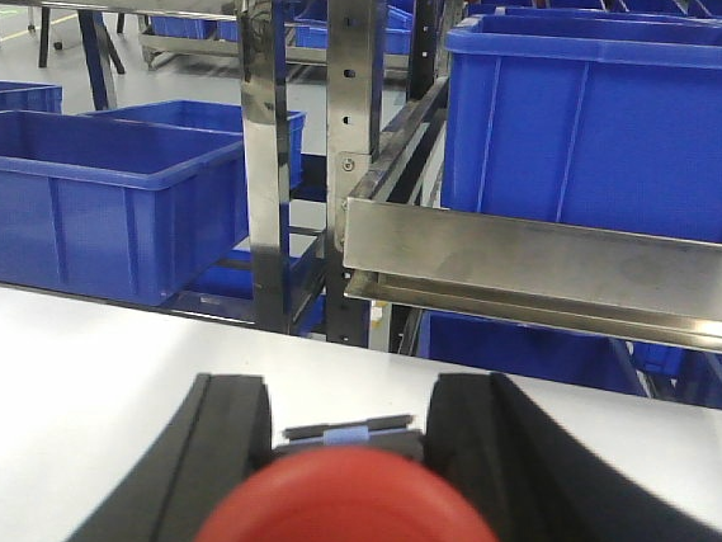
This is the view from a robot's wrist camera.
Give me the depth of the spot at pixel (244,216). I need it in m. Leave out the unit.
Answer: 1.010
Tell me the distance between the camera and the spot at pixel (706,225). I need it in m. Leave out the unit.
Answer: 0.528
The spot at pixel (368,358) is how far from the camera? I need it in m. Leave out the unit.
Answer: 0.655
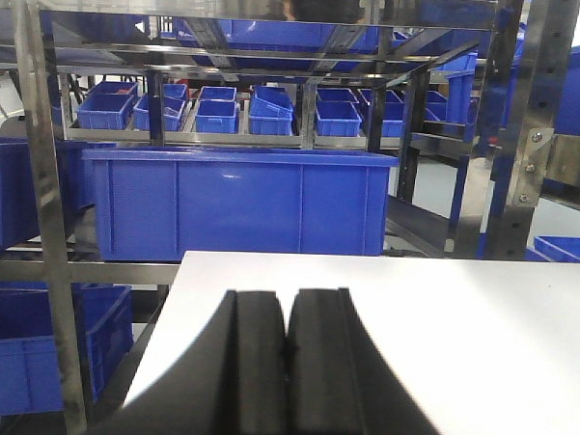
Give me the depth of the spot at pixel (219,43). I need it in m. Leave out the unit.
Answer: 0.942
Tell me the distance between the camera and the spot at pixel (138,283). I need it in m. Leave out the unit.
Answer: 0.748
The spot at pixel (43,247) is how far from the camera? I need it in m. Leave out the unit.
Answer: 0.743
